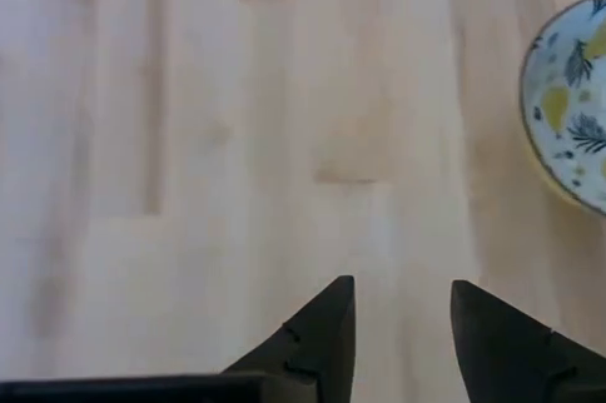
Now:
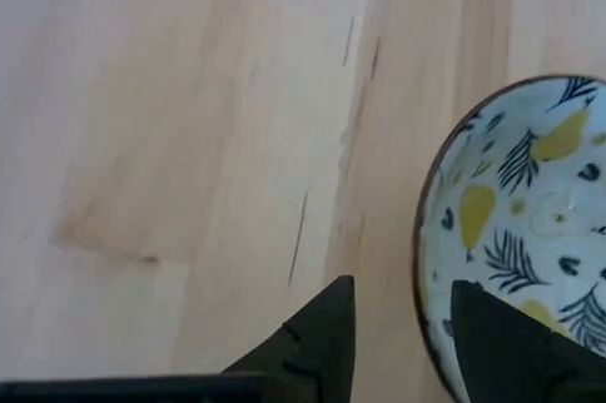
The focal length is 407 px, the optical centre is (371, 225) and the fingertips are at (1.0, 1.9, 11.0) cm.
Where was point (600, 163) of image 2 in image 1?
out of view
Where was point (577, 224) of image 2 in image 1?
out of view
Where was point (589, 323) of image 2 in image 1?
out of view
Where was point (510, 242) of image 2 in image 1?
[585, 121]
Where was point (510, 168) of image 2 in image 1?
[572, 70]
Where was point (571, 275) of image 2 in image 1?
out of view
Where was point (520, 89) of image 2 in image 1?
[565, 14]
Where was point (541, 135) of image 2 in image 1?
[587, 41]
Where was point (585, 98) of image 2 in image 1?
out of view
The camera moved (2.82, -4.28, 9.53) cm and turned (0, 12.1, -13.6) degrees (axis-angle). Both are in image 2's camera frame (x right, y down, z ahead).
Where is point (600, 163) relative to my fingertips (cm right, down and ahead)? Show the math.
Same point in image 1: out of view, so can't triangulate
Depth by eye ≈ 15.2 cm
Right of the camera = (x − centre x) × depth ÷ focal length = (600 − 371) × 15.2 ÷ 407 = 8.6 cm
Down from the camera = (y − centre y) × depth ÷ focal length = (163 − 225) × 15.2 ÷ 407 = -2.3 cm
Offset = (right, down, depth) − fingertips = (8.6, -2.3, 15.2) − (1.0, 1.9, 11.0) = (7.6, -4.2, 4.2) cm
Would closing now pinch that exact spot? no
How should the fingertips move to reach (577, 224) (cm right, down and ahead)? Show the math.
Same point in image 1: out of view, so can't triangulate
Depth by eye ≈ 16.5 cm
Right of the camera = (x − centre x) × depth ÷ focal length = (577 − 371) × 16.5 ÷ 407 = 8.4 cm
Down from the camera = (y − centre y) × depth ÷ focal length = (224 − 225) × 16.5 ÷ 407 = 0.0 cm
Offset = (right, down, depth) − fingertips = (8.4, 0.0, 16.5) − (1.0, 1.9, 11.0) = (7.4, -1.9, 5.5) cm
Would closing now pinch that exact spot? no
